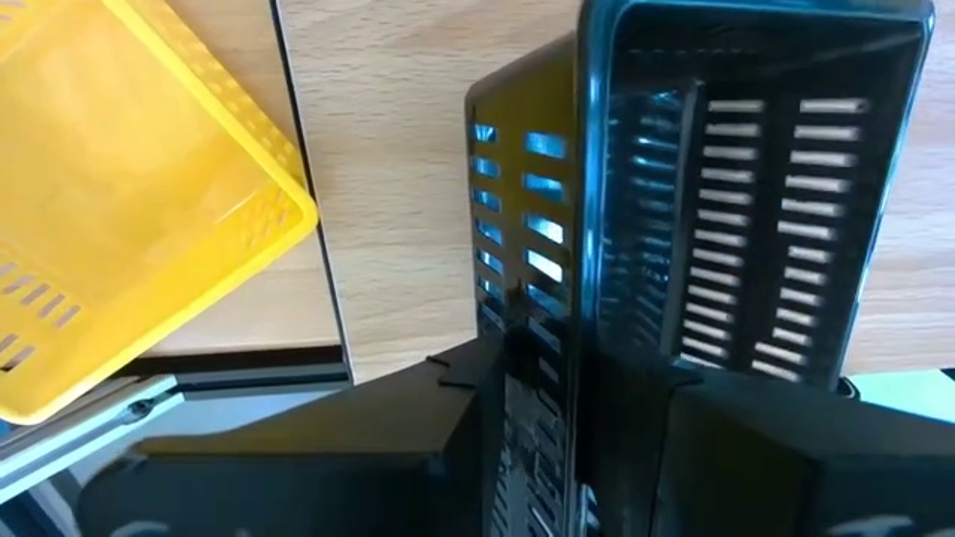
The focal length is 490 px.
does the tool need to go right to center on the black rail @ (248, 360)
no
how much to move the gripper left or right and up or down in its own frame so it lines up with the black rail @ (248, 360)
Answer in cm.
left 13.5 cm, then down 7.6 cm
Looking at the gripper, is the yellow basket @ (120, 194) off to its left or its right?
left
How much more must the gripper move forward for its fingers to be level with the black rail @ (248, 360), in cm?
12.9 cm
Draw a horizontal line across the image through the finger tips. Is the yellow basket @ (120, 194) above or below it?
above
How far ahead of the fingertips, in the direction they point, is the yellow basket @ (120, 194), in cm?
10.3 cm
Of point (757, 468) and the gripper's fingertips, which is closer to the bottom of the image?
point (757, 468)
